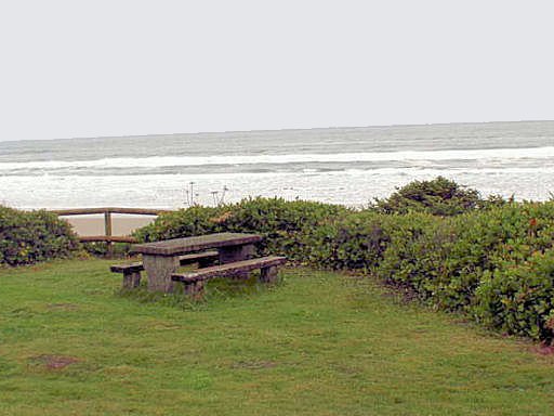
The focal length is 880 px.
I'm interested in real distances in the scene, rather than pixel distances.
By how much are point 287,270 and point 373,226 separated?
1.36 m

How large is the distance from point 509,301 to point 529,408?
220 cm

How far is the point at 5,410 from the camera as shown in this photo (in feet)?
18.9

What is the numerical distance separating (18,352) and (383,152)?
192 ft

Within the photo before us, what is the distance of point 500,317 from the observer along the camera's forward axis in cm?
798

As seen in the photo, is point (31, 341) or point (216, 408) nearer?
point (216, 408)

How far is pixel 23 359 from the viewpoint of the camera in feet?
23.5

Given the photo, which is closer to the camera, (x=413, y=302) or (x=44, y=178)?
(x=413, y=302)

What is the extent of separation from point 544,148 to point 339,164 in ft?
61.9

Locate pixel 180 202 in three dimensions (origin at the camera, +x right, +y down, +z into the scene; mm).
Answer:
(-3291, -205, 29938)

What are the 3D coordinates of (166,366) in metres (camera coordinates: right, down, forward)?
(-0.86, 1.24, 6.89)

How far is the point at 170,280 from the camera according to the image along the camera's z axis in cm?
978

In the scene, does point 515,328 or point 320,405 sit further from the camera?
point 515,328

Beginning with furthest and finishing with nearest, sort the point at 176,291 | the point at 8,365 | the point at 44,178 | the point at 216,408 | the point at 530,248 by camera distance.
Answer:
the point at 44,178 > the point at 176,291 > the point at 530,248 > the point at 8,365 > the point at 216,408

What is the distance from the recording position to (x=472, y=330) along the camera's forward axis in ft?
26.2

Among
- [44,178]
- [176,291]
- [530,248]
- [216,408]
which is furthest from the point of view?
[44,178]

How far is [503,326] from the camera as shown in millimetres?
7896

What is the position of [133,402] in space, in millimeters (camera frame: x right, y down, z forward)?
(-956, 1297, 5912)

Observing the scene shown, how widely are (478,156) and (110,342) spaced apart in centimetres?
5014

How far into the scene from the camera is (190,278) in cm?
940

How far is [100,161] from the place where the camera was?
62.3m

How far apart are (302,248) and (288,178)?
94.7 ft

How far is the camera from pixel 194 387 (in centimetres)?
628
